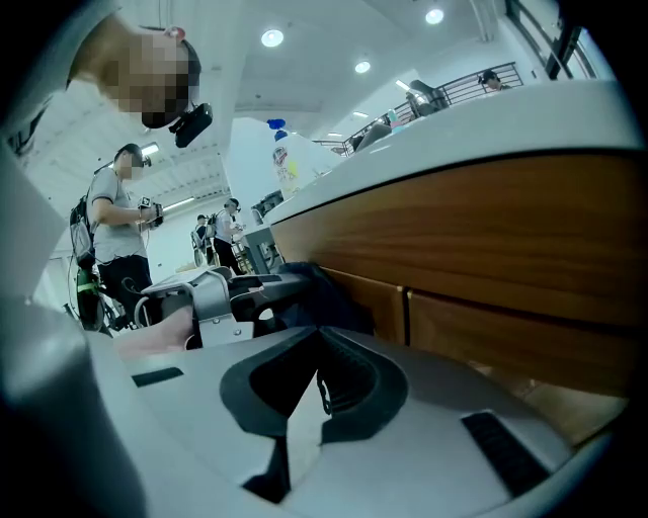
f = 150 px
Prompt: Camera-to-pixel column 337, row 239 range in m? Tell me briefly.
Response: Maybe 0.147 m.

Prompt: Depth check: is pixel column 315, row 180 in front of pixel column 380, row 121 from the camera's point of view?
Response: yes

Prompt: Checking: how far is pixel column 318, row 205 from my camera right now in m? Answer in a sentence.
Response: The depth is 0.153 m.

Prompt: Please compute the straight-line distance between pixel column 263, row 264 and pixel column 438, row 196. Use m. Tell me briefly.
Response: Roughly 1.032 m.

Prompt: Answer this for the image: pixel column 438, row 196 closer to the camera than pixel column 254, row 298?
Response: yes

